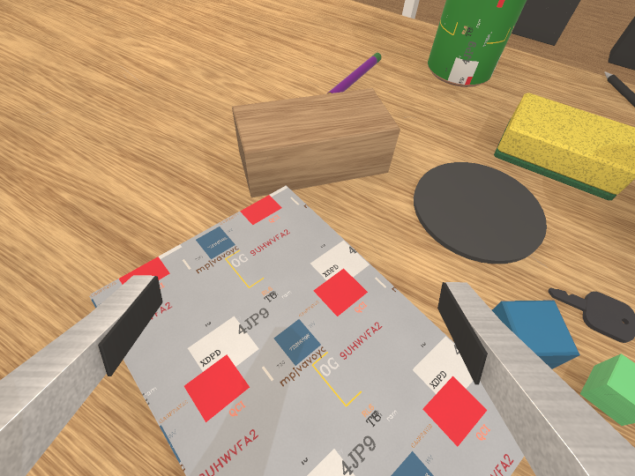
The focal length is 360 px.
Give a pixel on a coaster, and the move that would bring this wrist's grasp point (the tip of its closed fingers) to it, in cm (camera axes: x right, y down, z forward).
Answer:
[480, 212], offset (12.2, -3.5, 14.3)

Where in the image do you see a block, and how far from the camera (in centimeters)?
(539, 329), 17.8 centimeters

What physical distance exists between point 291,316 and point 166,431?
73 millimetres

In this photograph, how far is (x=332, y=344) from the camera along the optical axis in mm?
175

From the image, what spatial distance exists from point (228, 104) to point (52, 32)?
0.235m

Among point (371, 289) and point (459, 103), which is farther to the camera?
point (459, 103)

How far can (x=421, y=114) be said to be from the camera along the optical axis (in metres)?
0.329

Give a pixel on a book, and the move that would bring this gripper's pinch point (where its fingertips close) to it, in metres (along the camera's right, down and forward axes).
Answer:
(303, 360), offset (-0.001, 0.041, 0.058)

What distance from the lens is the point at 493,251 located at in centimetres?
23.6

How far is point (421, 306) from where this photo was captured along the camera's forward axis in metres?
0.214

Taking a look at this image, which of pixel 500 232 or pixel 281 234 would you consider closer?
pixel 281 234

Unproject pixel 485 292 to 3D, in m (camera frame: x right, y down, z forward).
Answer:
(0.104, 0.034, 0.222)

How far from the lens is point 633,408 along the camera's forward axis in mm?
169

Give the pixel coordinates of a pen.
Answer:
(356, 74)

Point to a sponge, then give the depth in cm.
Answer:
(570,146), 26.3 cm

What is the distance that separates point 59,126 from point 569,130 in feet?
1.331

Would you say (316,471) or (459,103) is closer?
(316,471)

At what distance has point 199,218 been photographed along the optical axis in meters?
0.245

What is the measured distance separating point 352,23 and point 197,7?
0.189m

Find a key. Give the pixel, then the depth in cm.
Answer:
[601,314], 21.3 cm

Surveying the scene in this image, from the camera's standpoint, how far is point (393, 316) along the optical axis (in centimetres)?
18.5

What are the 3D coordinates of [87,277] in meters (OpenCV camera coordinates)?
(-0.138, 0.024, 0.215)

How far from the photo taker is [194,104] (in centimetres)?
32.0
